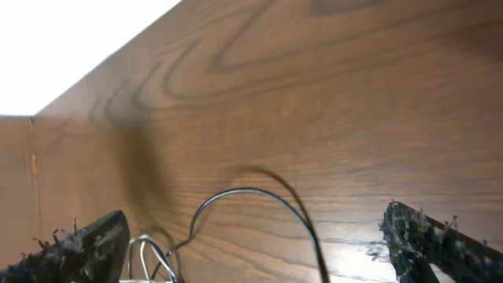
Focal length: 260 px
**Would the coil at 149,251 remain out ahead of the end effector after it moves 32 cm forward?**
Nope.

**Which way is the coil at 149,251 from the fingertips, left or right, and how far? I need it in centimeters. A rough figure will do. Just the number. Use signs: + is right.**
-17

